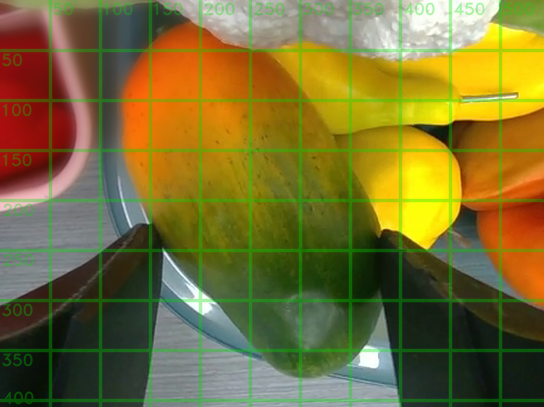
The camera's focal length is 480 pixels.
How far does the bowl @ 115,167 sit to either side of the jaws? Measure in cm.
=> left by 5.3
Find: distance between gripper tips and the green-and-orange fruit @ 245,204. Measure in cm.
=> 3.5
